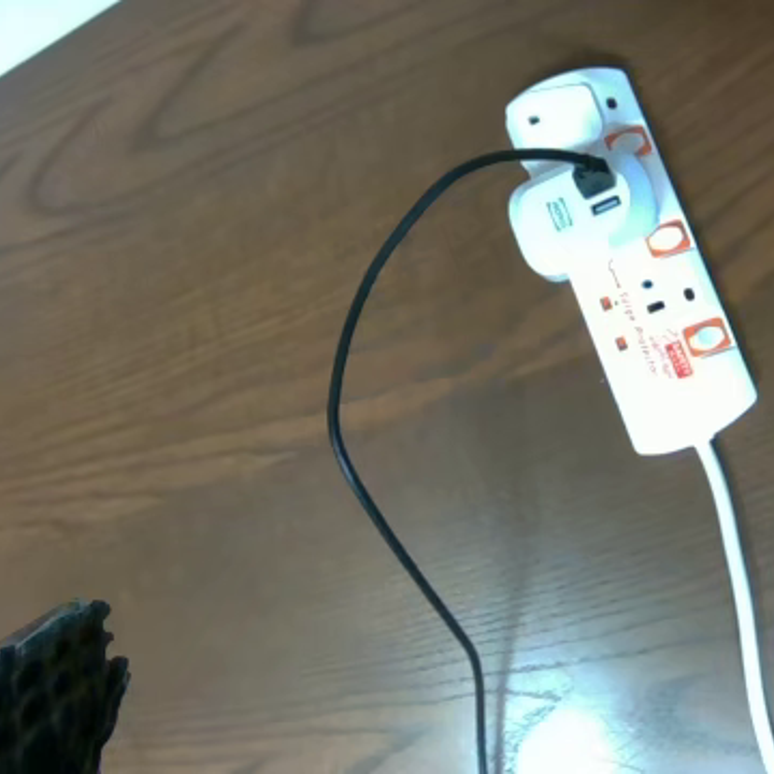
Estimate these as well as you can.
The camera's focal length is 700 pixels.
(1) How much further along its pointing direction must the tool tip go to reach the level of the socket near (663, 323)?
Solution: About 0.264 m
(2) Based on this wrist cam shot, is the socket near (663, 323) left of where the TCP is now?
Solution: Nope
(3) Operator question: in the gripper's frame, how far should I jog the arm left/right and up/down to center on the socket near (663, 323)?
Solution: Right: 0.117 m and down: 0.048 m
